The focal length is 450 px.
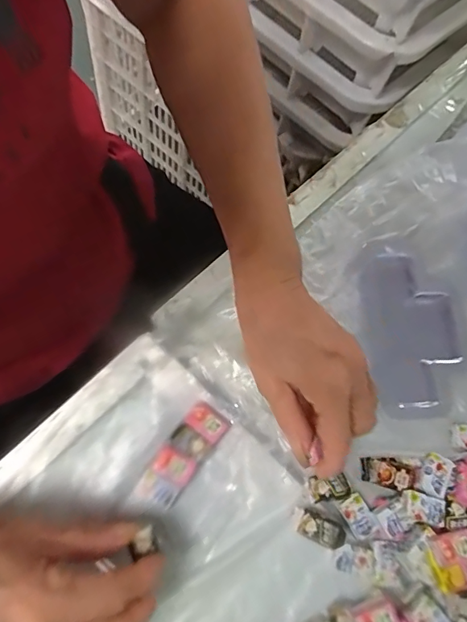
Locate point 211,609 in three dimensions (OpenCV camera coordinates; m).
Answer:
(-0.014, 0.188, 0.281)

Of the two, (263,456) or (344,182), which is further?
(344,182)

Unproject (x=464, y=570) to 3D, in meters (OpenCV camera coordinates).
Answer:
(0.142, 0.162, 0.290)

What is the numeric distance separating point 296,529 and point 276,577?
0.033 meters

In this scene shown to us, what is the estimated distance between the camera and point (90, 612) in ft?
0.676

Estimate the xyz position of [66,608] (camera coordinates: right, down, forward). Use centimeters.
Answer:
(-7.6, 13.6, 19.9)

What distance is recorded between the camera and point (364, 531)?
0.305 m

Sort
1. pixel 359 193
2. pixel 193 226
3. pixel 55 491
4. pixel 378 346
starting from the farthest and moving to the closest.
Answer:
1. pixel 193 226
2. pixel 359 193
3. pixel 378 346
4. pixel 55 491

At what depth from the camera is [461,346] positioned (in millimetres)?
363

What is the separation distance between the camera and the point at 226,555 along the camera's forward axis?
11.50 inches

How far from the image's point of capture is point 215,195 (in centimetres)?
30.1

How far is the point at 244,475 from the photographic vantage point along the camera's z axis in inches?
12.19

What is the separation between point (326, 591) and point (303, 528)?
0.043 metres

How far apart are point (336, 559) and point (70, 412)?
203 mm

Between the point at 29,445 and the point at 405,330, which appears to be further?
the point at 405,330

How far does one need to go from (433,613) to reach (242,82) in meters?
0.346

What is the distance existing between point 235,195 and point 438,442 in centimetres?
23.1

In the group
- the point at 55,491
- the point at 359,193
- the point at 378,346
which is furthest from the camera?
the point at 359,193

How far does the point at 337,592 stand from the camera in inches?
11.72

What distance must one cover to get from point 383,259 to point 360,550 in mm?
217

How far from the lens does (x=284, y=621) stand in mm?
289

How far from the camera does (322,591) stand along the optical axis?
29.7 centimetres

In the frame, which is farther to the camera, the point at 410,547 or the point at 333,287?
the point at 333,287
